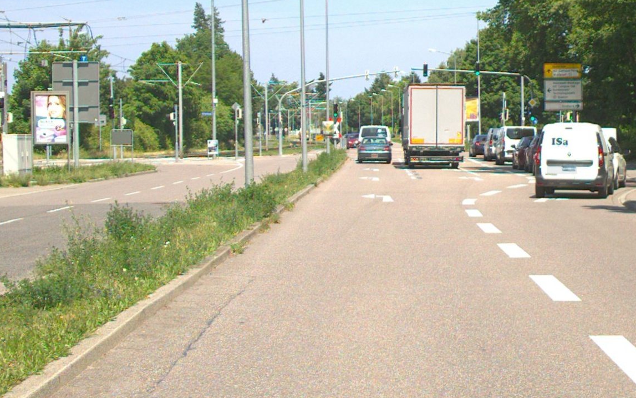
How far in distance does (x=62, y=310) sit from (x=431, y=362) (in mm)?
3765

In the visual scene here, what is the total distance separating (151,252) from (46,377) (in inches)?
333

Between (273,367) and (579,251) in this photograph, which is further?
(579,251)

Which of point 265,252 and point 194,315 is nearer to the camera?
point 194,315

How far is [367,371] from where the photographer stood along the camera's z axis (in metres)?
12.3

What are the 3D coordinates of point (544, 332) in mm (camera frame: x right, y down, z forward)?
(1756, 1032, 14744)

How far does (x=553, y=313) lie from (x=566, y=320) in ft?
1.77

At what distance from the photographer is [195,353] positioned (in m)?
13.3

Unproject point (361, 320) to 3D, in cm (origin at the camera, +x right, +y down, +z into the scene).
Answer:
(36, 99, 1575)

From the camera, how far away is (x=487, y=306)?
16.9 meters

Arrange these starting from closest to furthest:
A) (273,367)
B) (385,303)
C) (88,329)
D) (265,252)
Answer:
1. (273,367)
2. (88,329)
3. (385,303)
4. (265,252)

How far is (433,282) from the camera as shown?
64.6ft

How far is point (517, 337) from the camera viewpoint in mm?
14421

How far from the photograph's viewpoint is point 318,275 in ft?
67.1

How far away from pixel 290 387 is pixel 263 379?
391mm

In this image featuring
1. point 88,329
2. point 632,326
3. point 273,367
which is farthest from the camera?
point 632,326

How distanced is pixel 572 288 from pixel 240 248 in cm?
624

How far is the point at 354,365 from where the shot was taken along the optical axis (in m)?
12.7

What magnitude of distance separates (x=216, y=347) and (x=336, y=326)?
1644 millimetres

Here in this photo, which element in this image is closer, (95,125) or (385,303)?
(385,303)

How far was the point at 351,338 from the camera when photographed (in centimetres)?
1422

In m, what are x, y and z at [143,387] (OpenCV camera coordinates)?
(-1.04, 1.12, 11.42)

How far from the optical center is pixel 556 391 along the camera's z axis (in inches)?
448
